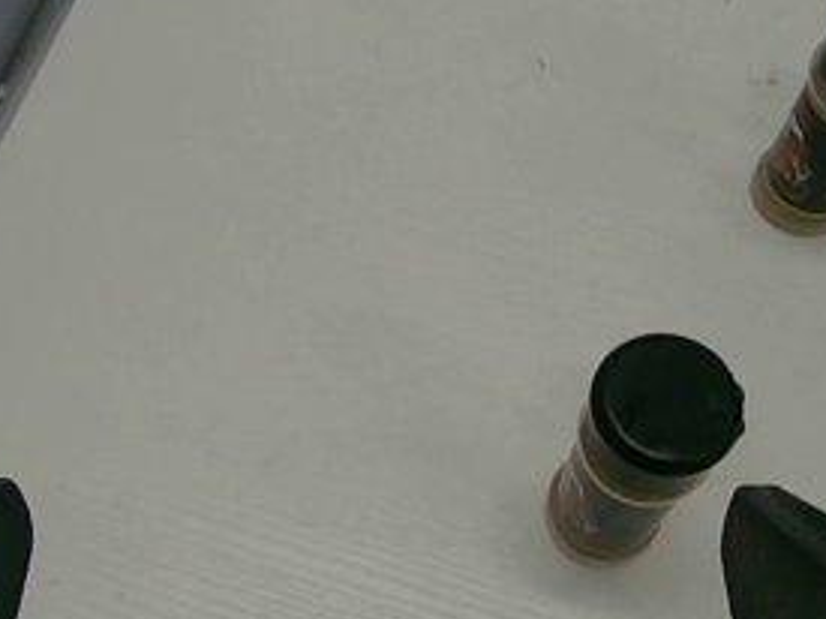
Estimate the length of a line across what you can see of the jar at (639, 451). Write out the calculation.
Real size ≈ 3.7 cm
Edges: (587, 406), (687, 493)
Size in pixels = √((687 - 587)² + (493 - 406)²) = 133 px
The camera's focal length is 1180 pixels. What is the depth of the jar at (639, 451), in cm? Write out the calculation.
Distance from the camera = focal length · real size / size in pixels = 1180 · 3.7 / 133 = 32.8 cm
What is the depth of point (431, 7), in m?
0.495
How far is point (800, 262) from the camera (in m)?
0.449
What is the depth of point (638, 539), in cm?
37.6
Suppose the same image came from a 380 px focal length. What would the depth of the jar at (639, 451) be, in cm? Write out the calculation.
Distance from the camera = focal length · real size / size in pixels = 380 · 3.7 / 133 = 10.6 cm
